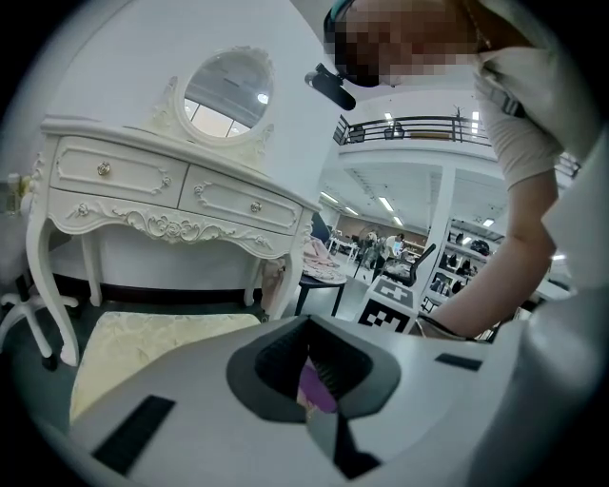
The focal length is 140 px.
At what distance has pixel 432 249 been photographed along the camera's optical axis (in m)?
1.45

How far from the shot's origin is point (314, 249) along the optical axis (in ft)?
2.97

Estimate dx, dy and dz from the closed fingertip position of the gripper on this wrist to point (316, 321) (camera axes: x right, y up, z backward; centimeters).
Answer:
(0.1, -0.3, 1.5)

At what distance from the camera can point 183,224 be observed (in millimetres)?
302

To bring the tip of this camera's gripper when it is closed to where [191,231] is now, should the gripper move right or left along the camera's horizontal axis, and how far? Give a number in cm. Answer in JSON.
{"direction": "left", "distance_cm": 30.3}

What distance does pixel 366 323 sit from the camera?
0.14 m

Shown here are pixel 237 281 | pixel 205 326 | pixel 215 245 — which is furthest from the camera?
pixel 237 281

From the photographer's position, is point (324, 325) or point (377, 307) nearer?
point (324, 325)

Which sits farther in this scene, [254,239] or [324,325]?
[254,239]

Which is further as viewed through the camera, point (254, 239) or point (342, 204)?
point (342, 204)

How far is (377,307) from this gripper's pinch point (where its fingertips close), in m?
0.08

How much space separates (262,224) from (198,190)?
0.20 m

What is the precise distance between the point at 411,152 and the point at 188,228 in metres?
3.14

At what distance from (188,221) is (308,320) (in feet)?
1.26

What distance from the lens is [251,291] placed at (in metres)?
0.90

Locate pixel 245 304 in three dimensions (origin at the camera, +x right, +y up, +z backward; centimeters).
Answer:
(-41.7, -43.6, -93.1)

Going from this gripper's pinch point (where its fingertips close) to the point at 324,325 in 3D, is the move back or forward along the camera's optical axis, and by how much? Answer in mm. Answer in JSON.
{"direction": "back", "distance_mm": 20}

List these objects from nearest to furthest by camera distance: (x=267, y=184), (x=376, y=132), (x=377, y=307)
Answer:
(x=377, y=307)
(x=267, y=184)
(x=376, y=132)

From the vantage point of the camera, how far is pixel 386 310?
134 millimetres

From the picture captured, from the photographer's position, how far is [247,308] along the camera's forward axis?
0.90 m

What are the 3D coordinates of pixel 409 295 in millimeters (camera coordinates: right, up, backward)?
(133, -65, -151)

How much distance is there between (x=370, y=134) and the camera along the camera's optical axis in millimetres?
2750

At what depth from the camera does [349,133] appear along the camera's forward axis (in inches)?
124.36

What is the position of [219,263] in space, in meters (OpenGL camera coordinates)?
(-0.507, -0.123, -0.786)

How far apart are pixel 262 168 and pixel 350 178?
367.8 cm

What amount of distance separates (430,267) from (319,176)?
193.5 centimetres

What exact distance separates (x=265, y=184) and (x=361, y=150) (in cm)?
324.9
